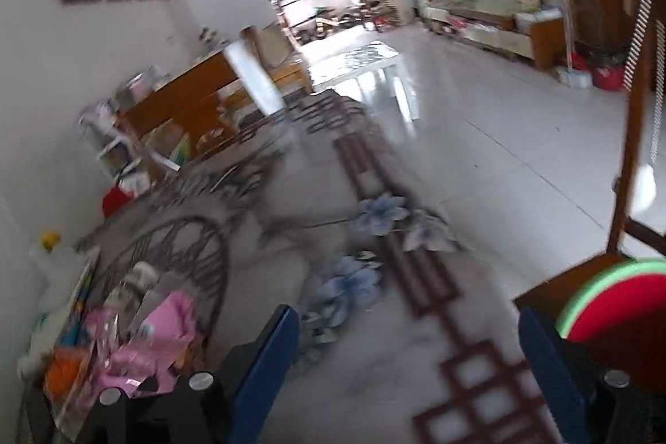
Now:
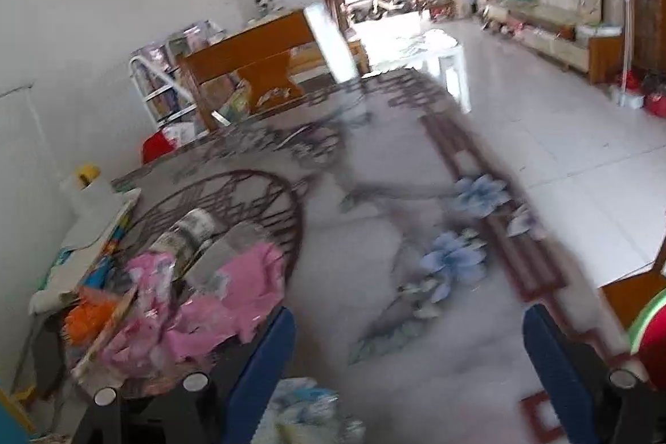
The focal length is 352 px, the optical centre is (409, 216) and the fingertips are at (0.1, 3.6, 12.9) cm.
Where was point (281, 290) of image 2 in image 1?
[197, 331]
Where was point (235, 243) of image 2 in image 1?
[163, 292]
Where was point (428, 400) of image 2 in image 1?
[326, 422]
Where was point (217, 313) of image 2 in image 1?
[142, 358]
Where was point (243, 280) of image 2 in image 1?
[164, 326]
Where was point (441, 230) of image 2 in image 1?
[342, 255]
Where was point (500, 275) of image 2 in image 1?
[394, 293]
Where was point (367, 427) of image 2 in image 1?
out of view
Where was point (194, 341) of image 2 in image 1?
[124, 382]
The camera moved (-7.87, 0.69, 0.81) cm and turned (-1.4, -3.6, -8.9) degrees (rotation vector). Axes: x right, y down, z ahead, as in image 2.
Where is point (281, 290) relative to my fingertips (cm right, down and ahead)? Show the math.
In image 1: (197, 331)
Lens distortion: too large to triangulate
Estimated depth ≈ 23.6 cm
Right of the camera ≈ -9.2 cm
Down from the camera ≈ 5.3 cm
Offset = (right, down, depth) − fingertips = (-9.2, 5.3, 23.6) − (0.1, 3.6, 12.9) = (-9.3, 1.7, 10.7) cm
Between the fingers? no
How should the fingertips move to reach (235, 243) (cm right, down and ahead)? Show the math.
In image 1: (163, 292)
Lens distortion: too large to triangulate
Estimated depth ≈ 29.4 cm
Right of the camera ≈ -16.1 cm
Down from the camera ≈ 2.5 cm
Offset = (right, down, depth) − fingertips = (-16.1, 2.5, 29.4) − (0.1, 3.6, 12.9) = (-16.2, -1.1, 16.5) cm
Between the fingers? no
